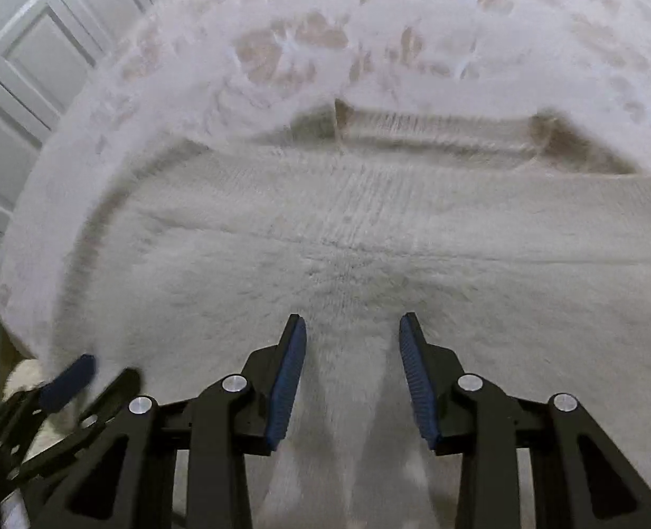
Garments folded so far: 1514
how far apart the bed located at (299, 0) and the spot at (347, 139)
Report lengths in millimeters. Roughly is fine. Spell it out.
Two hundred sixty-three millimetres.

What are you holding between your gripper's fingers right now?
Nothing, the gripper is open.

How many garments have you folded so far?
1514 garments

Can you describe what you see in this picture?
A light-coloured knitted garment is laid out on a flowery cover, with open black gripper fingers with blue pads in front of it and part of another gripper at the lower left.

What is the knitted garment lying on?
The knitted garment is on top of a floral-patterned cover.

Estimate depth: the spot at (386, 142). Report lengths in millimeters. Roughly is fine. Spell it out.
One hundred ninety-two millimetres.

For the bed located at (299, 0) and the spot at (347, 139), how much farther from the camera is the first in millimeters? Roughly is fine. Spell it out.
Ninety-nine millimetres.

